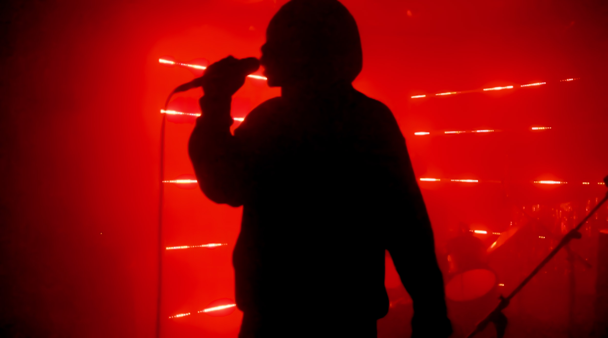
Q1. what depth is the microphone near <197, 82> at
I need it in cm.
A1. It's roughly 95.6 centimeters from the lens.

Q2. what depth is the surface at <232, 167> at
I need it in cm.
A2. It's roughly 87.8 centimeters from the lens.

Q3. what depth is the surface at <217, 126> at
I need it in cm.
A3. It's roughly 87.0 centimeters from the lens.

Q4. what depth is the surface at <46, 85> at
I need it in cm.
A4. It's roughly 143.3 centimeters from the lens.

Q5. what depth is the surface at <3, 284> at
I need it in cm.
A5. It's roughly 134.1 centimeters from the lens.

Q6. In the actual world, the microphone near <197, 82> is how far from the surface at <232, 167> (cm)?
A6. 25.2 centimeters or so.

